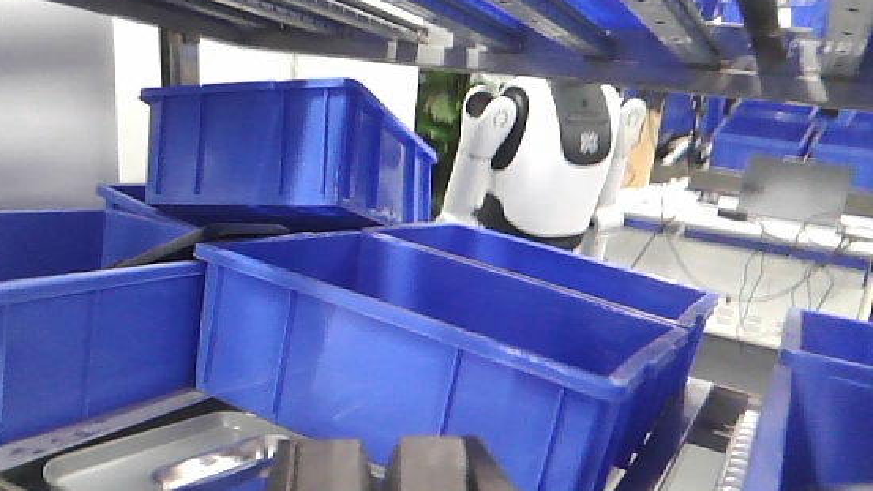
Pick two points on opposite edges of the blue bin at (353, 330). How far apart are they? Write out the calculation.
Real span ≈ 45.6 cm
Edge pixels: (207, 276), (619, 428)
Span in pixels = √((619 - 207)² + (428 - 276)²) = 439 px
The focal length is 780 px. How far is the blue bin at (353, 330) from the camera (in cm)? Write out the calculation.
Depth = focal length × real span / span in pixels = 780 × 45.6 / 439 = 81.0 cm
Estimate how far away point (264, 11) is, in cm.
117.3
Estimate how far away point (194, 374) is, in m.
0.93
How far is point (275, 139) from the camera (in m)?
1.06
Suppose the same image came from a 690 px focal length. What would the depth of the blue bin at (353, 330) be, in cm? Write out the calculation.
Depth = focal length × real span / span in pixels = 690 × 45.6 / 439 = 71.7 cm
